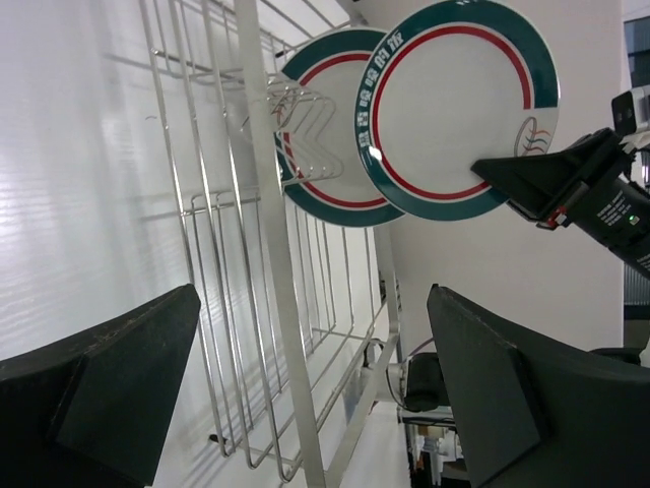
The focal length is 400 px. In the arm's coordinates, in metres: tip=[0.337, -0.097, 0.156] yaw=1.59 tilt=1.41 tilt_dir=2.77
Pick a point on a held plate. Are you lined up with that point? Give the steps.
Held plate: at (452, 101)
Going straight down, the gripper lands at: (40, 313)
Error right in the image: about 0.212 m
Error up in the image: about 0.210 m
Image right, in the arm's axes = (cos(yaw), sin(yaw)) = (cos(1.59), sin(1.59)) = (-0.019, 1.000)
Image up, in the arm's axes = (-sin(yaw), cos(yaw)) = (-1.000, -0.019)
Move = error right * image right + error up * image up = 0.212 * (-0.019, 1.000) + 0.210 * (-1.000, -0.019) = (-0.214, 0.208) m
Goal = tip + move = (0.337, -0.097) + (-0.214, 0.208) = (0.123, 0.111) m
Distance to move = sqrt((-0.214)^2 + 0.208^2) = 0.298 m
Lined up (within 0.02 m)? 0.298 >= 0.02, so no
